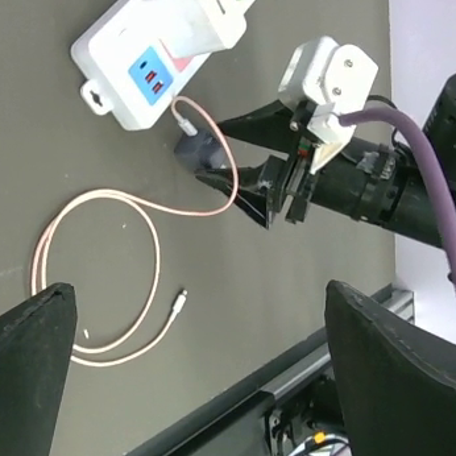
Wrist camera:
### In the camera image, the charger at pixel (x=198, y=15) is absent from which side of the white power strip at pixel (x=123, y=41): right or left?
left

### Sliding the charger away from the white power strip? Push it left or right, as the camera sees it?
right

